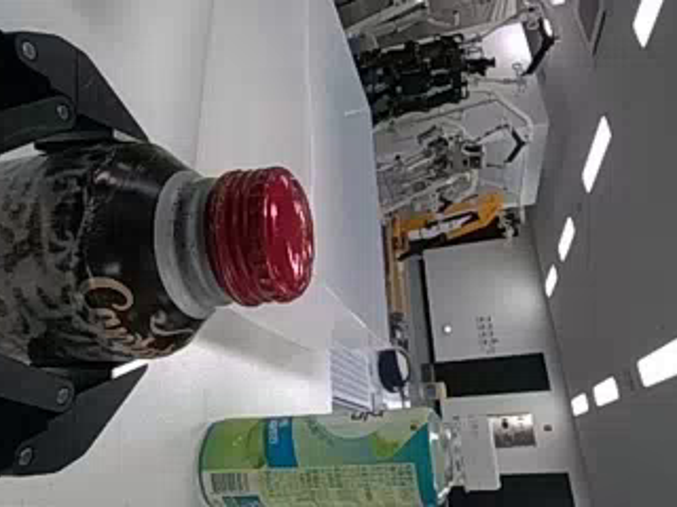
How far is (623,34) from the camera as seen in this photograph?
4006 mm

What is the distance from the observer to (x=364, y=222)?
22.65 inches

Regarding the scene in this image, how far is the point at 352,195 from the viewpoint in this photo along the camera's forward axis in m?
0.593

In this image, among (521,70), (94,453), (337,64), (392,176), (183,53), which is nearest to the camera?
(94,453)

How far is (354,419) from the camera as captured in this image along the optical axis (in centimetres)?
28.0

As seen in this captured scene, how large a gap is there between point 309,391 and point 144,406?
0.912 ft

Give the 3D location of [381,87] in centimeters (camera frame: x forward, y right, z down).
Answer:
(302.4, 28.6, -109.8)

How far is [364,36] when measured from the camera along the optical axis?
336.4cm

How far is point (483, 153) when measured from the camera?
394.7 cm

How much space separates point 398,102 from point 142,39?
309.3 centimetres

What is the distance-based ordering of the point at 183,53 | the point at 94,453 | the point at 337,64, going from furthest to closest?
the point at 337,64 > the point at 183,53 > the point at 94,453

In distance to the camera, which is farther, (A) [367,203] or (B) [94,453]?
(A) [367,203]

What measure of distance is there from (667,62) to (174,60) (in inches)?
169.00

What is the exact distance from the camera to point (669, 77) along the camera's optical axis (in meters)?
3.461

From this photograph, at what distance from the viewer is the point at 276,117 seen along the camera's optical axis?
12.88 inches

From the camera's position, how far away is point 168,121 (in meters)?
0.313

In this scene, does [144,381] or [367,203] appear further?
[367,203]

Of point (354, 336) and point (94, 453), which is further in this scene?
point (354, 336)

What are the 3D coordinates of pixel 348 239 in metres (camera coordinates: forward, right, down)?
(0.575, 0.012, -0.017)

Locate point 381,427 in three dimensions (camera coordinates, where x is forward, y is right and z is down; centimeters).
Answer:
(26.9, 2.5, 10.2)

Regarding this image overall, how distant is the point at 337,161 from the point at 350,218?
0.087 m

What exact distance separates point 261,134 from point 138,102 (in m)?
0.082

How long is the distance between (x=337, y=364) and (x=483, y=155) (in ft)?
11.281
